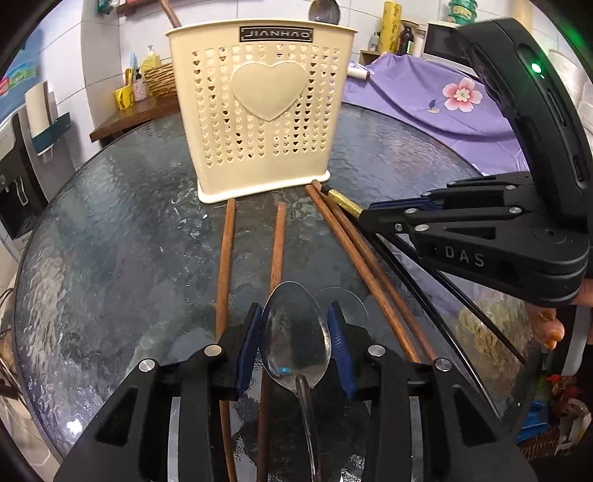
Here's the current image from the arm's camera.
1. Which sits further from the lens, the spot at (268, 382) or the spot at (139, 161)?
spot at (139, 161)
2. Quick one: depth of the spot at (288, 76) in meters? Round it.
0.13
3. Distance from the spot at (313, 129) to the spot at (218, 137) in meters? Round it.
0.08
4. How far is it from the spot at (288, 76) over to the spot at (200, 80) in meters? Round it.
0.06
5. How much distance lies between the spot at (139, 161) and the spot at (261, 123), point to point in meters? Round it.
0.24
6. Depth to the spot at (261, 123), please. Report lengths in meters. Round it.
0.16
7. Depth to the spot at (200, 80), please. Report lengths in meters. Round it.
0.11
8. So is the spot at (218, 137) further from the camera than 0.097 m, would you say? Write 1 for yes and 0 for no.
1
